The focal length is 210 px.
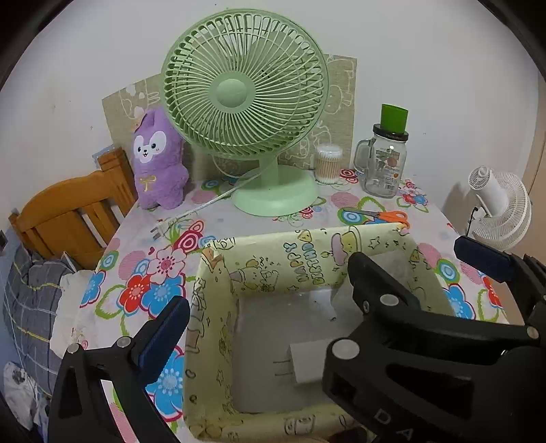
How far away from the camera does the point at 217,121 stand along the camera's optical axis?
8.63 inches

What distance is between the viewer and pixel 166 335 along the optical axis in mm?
80

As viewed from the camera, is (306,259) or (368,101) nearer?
(306,259)

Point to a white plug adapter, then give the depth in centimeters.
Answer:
(305, 366), 15.7 centimeters

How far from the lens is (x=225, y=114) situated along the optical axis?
210 millimetres

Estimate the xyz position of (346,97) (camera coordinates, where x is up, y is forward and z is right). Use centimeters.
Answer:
(31.3, 36.9, 15.7)

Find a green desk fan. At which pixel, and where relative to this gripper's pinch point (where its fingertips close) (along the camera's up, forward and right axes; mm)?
(244, 92), offset (193, 55, -33)

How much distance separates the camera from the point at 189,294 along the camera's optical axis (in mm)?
253

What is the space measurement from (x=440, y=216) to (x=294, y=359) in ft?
1.325

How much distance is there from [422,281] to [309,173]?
37.0 cm

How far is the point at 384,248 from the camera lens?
0.196 metres

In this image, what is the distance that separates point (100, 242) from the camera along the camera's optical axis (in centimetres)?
57.4

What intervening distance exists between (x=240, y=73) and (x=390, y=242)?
0.237 metres

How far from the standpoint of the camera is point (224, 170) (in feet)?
1.541

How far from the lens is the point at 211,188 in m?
0.447

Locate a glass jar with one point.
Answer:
(384, 167)

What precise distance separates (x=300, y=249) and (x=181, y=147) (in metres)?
0.343

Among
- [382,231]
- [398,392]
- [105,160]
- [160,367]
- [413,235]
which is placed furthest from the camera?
[105,160]

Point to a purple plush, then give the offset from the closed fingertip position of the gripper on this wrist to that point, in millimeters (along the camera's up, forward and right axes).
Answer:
(158,163), offset (181, 216, -227)

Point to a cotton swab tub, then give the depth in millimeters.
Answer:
(327, 163), 402 millimeters

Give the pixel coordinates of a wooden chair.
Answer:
(65, 211)

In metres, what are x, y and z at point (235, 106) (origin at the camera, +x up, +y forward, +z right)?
(0.148, 0.199, -0.044)

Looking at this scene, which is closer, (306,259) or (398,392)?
(398,392)
